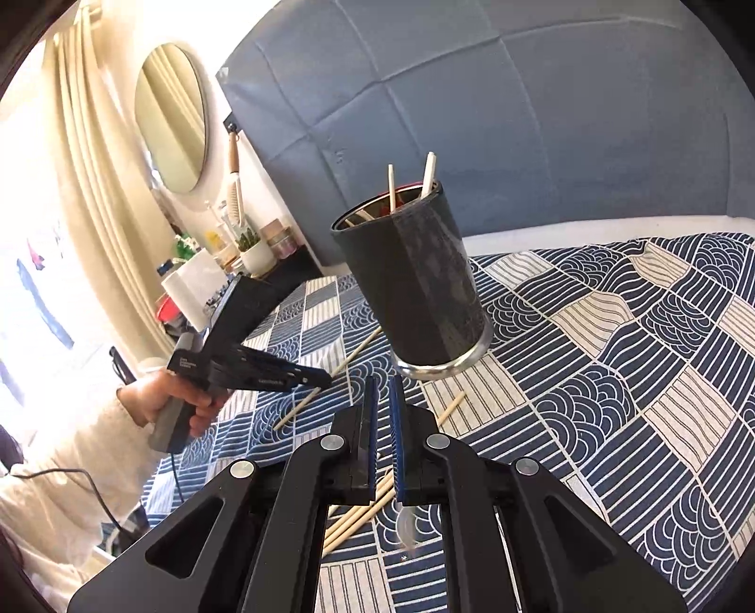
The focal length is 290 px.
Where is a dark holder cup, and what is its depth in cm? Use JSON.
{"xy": [407, 260], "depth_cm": 21.6}
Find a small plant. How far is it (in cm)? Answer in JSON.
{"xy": [250, 237], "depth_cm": 65.5}
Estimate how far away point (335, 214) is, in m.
0.606
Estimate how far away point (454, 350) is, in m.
0.263
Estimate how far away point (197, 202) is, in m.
0.831
